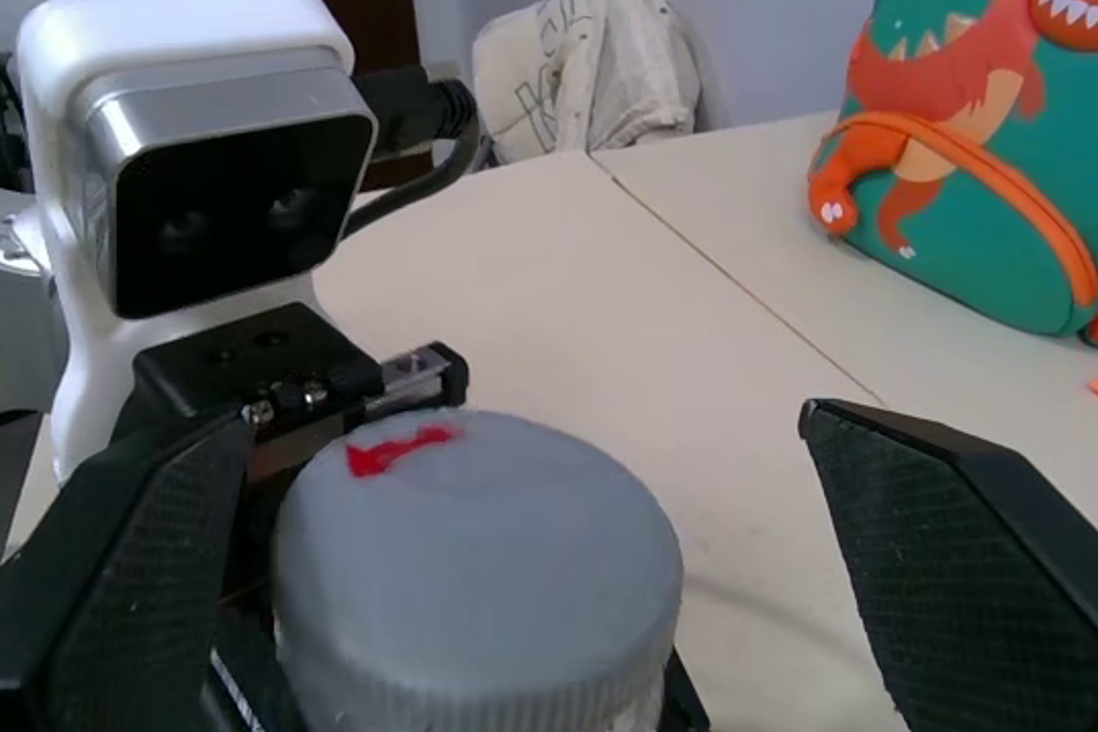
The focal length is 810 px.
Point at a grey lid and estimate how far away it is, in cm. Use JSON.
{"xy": [481, 593], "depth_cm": 8.4}
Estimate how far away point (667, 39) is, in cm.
115.6
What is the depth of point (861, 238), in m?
0.481
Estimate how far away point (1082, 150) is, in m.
0.373
